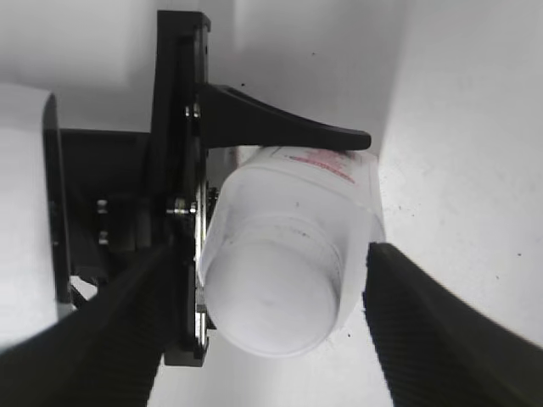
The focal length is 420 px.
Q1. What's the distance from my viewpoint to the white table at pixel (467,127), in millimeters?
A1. About 204 mm.

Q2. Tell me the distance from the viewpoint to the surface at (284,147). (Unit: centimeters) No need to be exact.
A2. About 16 cm.

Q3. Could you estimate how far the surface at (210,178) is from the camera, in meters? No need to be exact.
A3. About 0.24 m.

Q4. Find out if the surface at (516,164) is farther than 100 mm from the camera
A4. Yep.

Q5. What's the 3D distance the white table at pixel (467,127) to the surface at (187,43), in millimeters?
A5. About 136 mm.

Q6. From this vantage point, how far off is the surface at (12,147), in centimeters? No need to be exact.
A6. About 10 cm.

